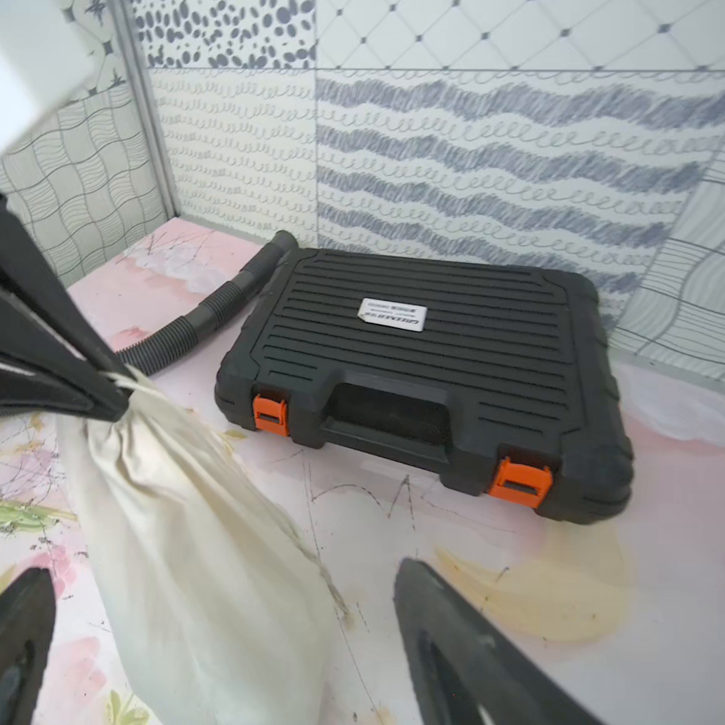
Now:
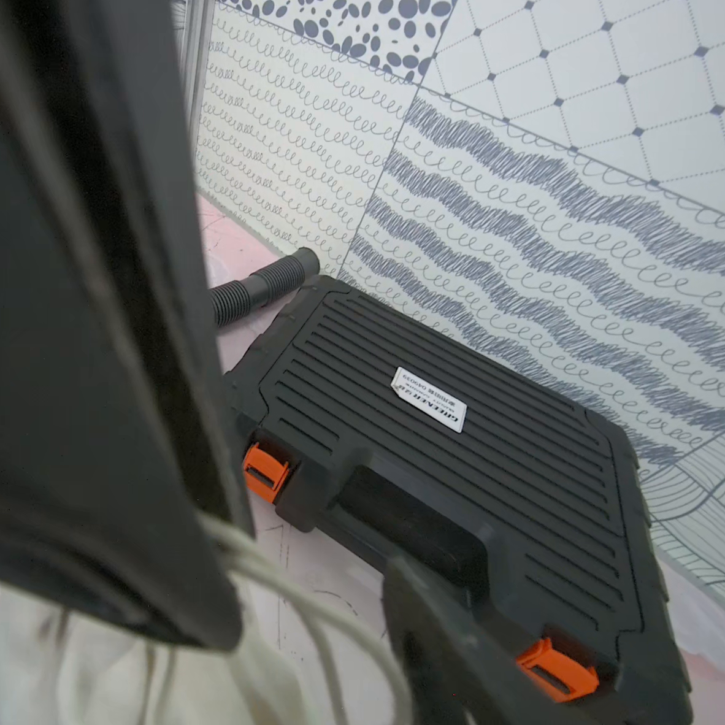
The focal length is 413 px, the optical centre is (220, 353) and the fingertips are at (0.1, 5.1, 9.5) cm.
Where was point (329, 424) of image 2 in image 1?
[309, 362]
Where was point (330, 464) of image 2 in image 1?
[312, 389]
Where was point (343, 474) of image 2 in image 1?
[325, 393]
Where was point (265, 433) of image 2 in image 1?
[261, 385]
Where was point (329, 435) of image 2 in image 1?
[309, 370]
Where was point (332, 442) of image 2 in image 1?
[312, 373]
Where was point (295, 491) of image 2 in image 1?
[296, 419]
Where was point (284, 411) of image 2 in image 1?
[273, 364]
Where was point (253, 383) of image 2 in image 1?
[245, 353]
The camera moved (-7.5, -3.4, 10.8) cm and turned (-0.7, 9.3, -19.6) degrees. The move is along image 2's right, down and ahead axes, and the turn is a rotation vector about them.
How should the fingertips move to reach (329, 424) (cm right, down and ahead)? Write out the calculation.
Same point in image 1: (309, 362)
Lens distortion: small
With the camera's turn undone = (309, 362) rotated by (0.7, -9.3, 19.6) degrees = (235, 374)
Parallax in x = 235 - 329 = -94 px
Pixels from centre = 235 - 220 = 15 px
Depth = (focal length · move right - pixels from centre · move ahead) / parallax = (413 · (-7.5) - 15 · 10.8) / (-94) = (-3097.5 - 162) / (-94) = -3259.5 / (-94) = 34.7 cm
Right of the camera ≈ 9.2 cm
Down from the camera ≈ 5.6 cm
Offset = (right, down, depth) - fingertips = (9.2, 5.6, 34.7) - (0.1, 5.1, 9.5) = (9.1, 0.5, 25.2) cm
Would the fingertips close on that exact spot? no
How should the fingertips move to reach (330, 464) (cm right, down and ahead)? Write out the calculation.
Same point in image 1: (312, 389)
Lens distortion: small
With the camera's turn undone = (312, 389) rotated by (0.7, -9.3, 19.6) degrees = (229, 400)
Parallax in x = 229 - 330 = -101 px
Pixels from centre = 229 - 220 = 9 px
Depth = (focal length · move right - pixels from centre · move ahead) / parallax = (413 · (-7.5) - 9 · 10.8) / (-101) = (-3097.5 - 97.2) / (-101) = -3194.7 / (-101) = 31.6 cm
Right of the camera ≈ 8.4 cm
Down from the camera ≈ 7.9 cm
Offset = (right, down, depth) - fingertips = (8.4, 7.9, 31.6) - (0.1, 5.1, 9.5) = (8.3, 2.8, 22.1) cm
Would the fingertips close on that exact spot? no
